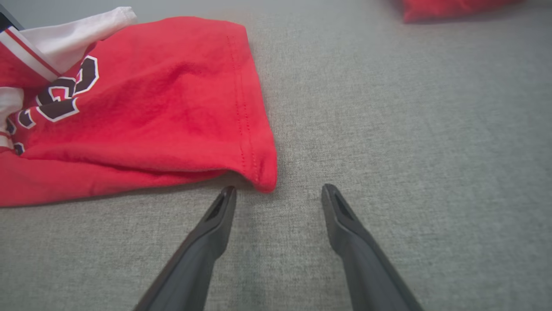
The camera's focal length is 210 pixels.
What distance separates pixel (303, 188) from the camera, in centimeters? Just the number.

10.9

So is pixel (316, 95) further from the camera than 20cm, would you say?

nope

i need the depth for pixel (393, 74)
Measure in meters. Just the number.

0.138

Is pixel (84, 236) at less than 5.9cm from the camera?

nope

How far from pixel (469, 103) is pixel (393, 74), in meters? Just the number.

0.046

